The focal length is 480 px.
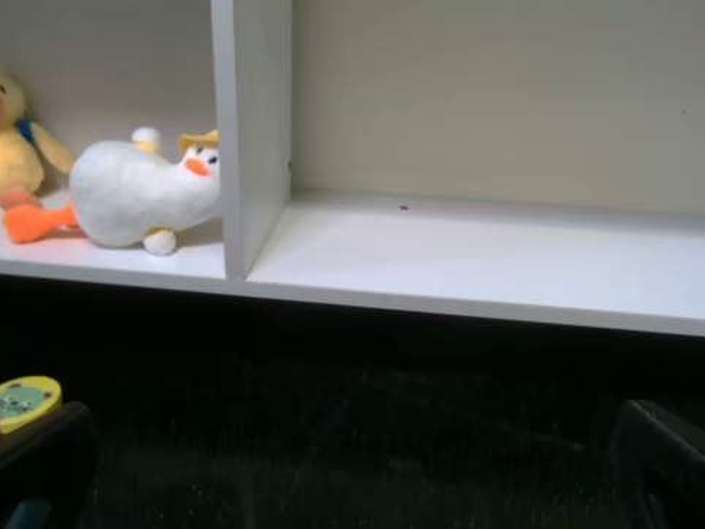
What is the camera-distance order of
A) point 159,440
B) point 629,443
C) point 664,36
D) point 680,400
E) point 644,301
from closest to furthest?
1. point 629,443
2. point 159,440
3. point 644,301
4. point 680,400
5. point 664,36

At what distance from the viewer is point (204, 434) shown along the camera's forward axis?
1.018 feet

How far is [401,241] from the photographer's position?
392mm

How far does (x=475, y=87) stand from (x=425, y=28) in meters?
0.069

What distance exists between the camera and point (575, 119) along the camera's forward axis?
0.459 metres

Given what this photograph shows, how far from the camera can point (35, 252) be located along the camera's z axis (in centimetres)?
33.6

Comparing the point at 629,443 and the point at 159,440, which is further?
the point at 159,440

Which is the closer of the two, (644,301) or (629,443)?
(629,443)

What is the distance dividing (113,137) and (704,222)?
1.862 feet

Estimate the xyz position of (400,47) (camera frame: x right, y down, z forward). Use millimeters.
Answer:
(42, -195, 436)

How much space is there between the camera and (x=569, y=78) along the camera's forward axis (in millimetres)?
444

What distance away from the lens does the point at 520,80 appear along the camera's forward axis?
445 mm

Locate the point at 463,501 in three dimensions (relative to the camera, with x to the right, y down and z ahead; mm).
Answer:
(64, 138, 280)

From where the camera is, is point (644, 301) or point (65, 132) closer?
point (644, 301)

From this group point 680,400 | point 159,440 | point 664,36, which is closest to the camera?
point 159,440

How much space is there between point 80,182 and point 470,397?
31.9 cm

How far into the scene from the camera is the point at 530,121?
46.1cm

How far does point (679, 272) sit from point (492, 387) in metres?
0.162

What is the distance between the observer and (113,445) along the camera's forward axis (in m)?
0.295

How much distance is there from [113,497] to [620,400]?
35.0 centimetres

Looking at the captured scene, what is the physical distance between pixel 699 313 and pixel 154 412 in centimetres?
36.5

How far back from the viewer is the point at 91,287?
45.6 centimetres

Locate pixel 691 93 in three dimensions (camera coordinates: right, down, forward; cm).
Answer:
(30.2, -15.3, 44.7)
